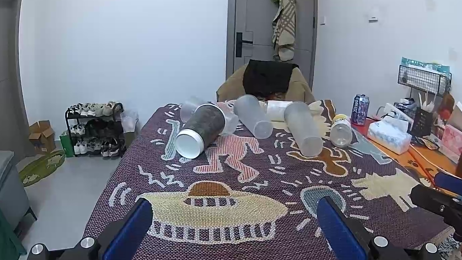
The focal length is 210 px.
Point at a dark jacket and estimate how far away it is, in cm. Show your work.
Pixel: (270, 82)
Edge pixels: (243, 76), (289, 83)
Span in pixels = sqrt((289 - 243)^2 + (83 - 76)^2) = 47 px
Physical span: about 28.2 cm
Distance from the camera = focal length * physical span / span in pixels = 210 * 28.2 / 47 = 126.0 cm
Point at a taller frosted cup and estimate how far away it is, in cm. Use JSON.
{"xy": [302, 134], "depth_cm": 46.2}
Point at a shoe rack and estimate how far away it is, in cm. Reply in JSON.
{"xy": [96, 130], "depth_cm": 173.5}
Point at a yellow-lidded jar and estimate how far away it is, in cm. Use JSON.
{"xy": [342, 130], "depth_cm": 49.7}
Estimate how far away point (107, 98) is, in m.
1.782
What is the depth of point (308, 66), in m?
1.929
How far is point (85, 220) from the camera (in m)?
1.100
